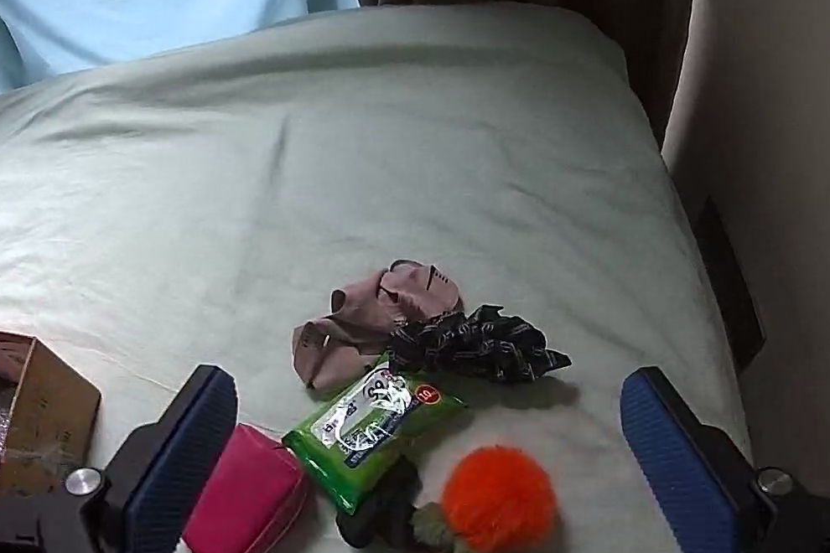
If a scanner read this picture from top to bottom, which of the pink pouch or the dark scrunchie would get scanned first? the dark scrunchie
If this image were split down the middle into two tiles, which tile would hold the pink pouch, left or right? left
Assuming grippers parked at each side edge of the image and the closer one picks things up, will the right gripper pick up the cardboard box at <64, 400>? no
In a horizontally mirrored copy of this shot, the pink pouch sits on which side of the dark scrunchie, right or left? right
